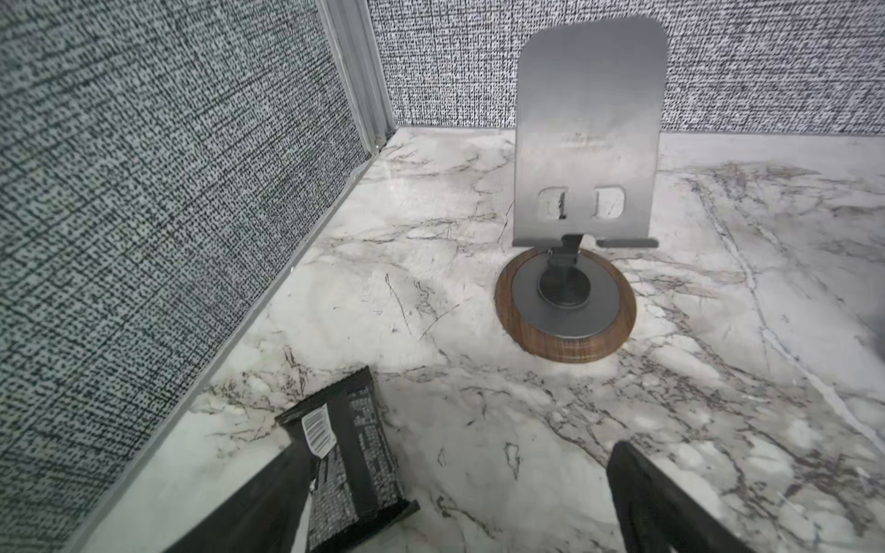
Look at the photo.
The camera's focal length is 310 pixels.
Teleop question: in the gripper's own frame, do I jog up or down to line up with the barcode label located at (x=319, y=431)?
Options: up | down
down
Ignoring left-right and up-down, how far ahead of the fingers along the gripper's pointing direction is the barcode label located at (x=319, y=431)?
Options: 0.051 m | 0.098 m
0.051 m
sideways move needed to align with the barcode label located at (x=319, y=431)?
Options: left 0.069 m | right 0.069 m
left 0.069 m
